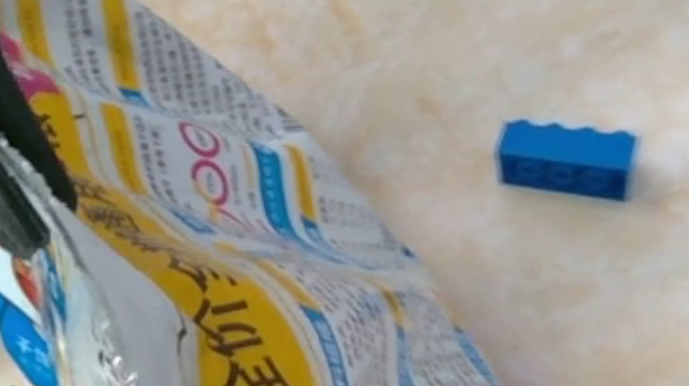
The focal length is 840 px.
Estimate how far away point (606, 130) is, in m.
0.442
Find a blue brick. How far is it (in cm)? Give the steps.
Pixel: (556, 160)
Opposite edges: (497, 149), (629, 167)
Apparent size = √((629 − 497)² + (167 − 149)²) = 133 px
Real size ≈ 6.2 cm
Distance from the camera = focal length × real size / apparent size = 840 × 6.2 / 133 = 39.2 cm
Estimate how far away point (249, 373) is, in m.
0.188
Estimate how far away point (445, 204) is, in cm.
45.7
